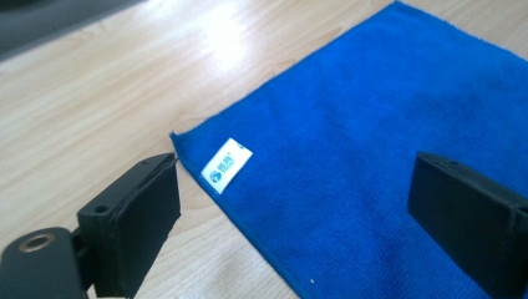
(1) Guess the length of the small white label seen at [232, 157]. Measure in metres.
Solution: It's 0.036 m long.
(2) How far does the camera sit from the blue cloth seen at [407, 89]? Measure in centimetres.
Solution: Around 23.0 cm.
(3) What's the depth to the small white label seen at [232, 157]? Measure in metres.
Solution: Depth: 0.194 m.
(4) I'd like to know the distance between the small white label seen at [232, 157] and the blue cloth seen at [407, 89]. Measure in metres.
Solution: It comes to 0.160 m.
